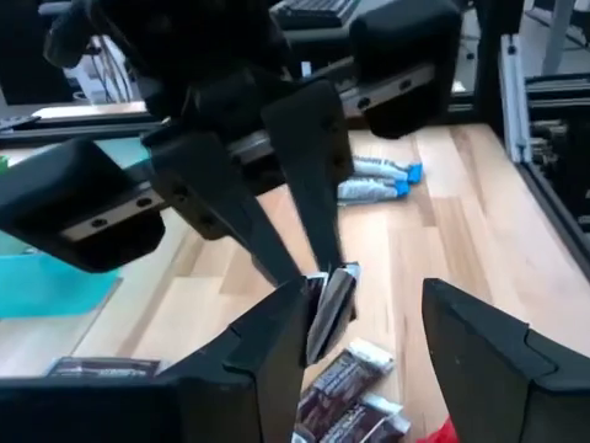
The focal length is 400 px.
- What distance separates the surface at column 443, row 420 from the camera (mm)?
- About 206 millimetres.
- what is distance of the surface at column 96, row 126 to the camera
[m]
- It's 0.622 metres away.
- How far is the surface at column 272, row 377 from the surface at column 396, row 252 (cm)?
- Looks like 27.1 centimetres.
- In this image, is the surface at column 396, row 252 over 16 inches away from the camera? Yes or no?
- No.
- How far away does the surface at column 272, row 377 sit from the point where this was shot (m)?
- Around 0.065 metres.
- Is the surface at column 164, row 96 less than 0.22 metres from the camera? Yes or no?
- Yes.
